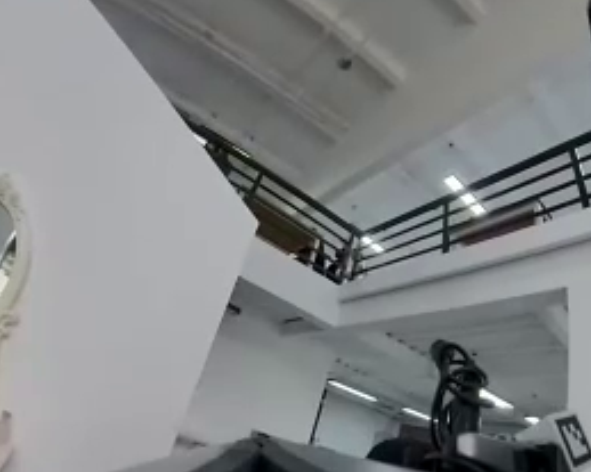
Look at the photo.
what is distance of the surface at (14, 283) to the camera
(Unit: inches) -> Looks like 38.8 in.
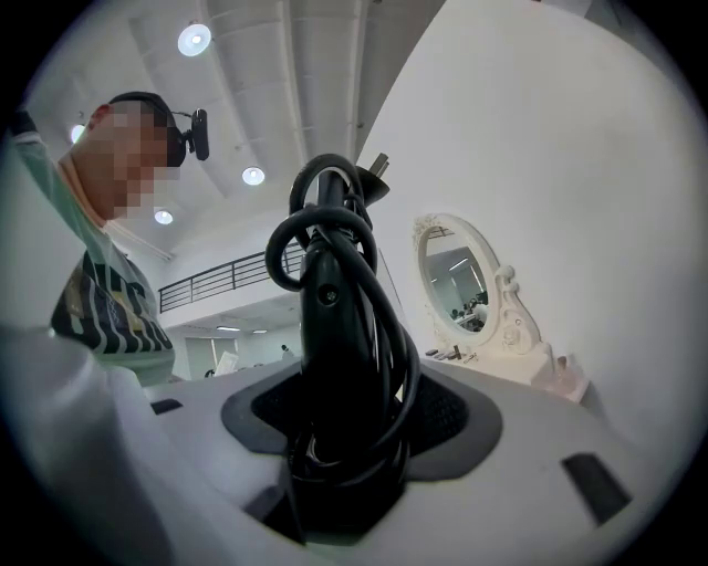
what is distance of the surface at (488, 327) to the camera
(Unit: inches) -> Looks like 22.7 in.
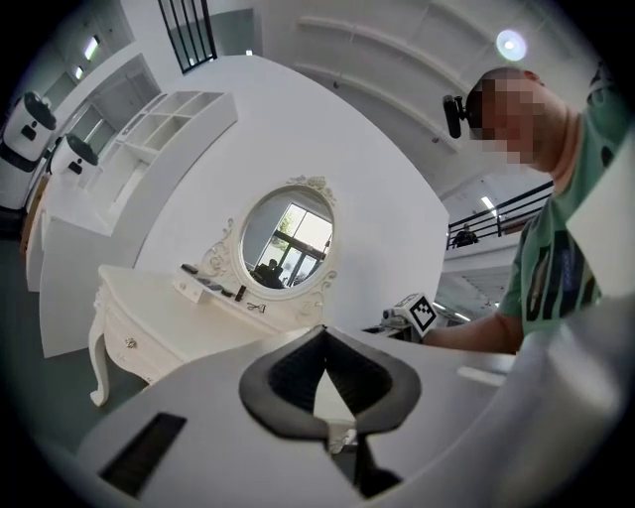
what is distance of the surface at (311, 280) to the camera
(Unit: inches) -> Looks like 28.4 in.
